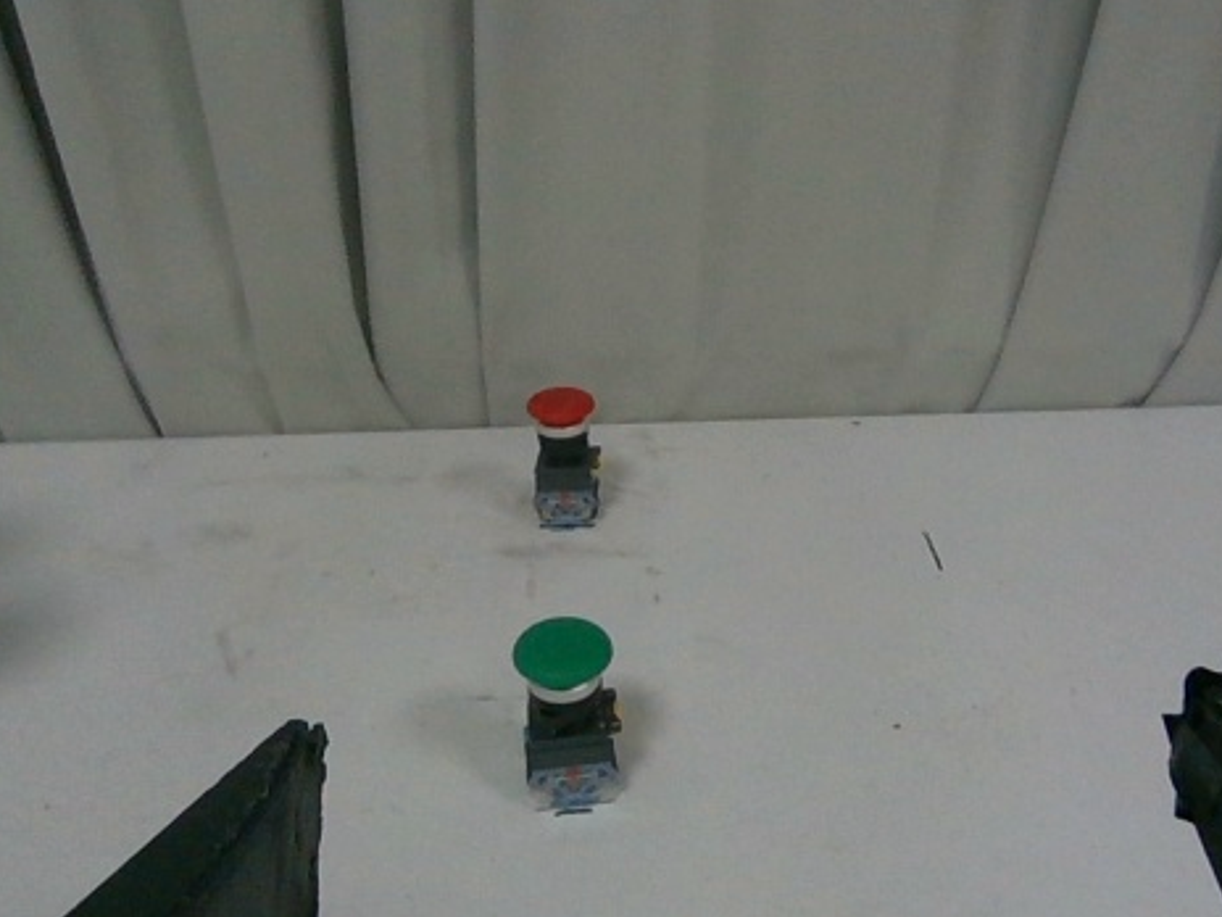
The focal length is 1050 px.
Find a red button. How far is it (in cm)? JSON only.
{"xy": [557, 409], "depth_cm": 57.6}
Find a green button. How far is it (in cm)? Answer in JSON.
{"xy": [562, 654], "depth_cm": 39.2}
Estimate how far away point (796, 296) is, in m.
0.650
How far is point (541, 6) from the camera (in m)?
0.540
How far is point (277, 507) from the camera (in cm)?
63.4
